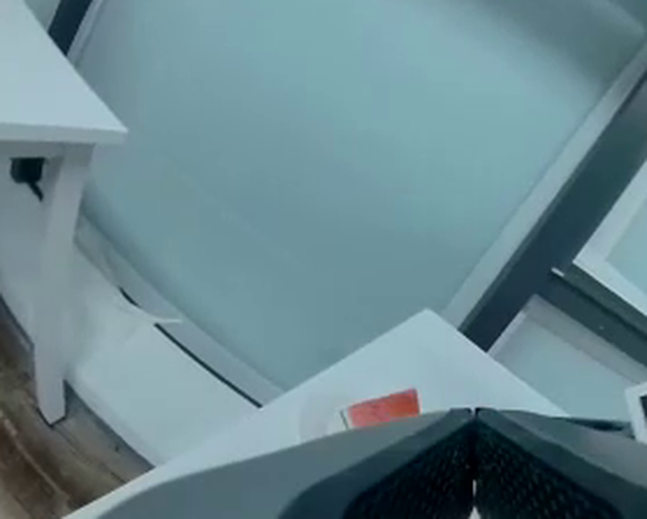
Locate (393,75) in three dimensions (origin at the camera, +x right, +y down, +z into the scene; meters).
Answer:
(0.133, -0.417, 0.726)

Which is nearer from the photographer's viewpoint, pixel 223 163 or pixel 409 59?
pixel 409 59

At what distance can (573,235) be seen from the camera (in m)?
0.567

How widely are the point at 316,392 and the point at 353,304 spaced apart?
599 mm

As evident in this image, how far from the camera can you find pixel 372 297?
2.924ft

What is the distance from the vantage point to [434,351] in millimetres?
472

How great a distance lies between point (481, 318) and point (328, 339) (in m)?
0.442

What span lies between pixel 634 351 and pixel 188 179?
1.267 m

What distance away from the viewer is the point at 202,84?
0.938 metres

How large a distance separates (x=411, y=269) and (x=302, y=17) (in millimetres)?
677

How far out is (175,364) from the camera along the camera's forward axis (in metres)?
1.080

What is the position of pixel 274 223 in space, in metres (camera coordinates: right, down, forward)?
(-0.126, -0.091, 0.947)

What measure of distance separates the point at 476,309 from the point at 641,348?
435mm

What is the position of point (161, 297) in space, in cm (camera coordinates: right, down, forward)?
(-54.2, 12.7, 122.3)

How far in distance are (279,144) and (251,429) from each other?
0.741 m

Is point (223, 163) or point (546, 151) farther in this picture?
point (223, 163)

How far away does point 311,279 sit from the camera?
3.110 ft

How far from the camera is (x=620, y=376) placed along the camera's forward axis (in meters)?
0.671

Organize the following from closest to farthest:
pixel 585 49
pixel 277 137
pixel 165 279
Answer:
pixel 585 49, pixel 277 137, pixel 165 279

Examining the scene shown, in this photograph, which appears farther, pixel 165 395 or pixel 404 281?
pixel 165 395

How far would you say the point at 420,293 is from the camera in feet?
2.730

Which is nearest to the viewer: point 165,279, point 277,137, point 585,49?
point 585,49

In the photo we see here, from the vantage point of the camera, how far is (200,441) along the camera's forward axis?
912 millimetres
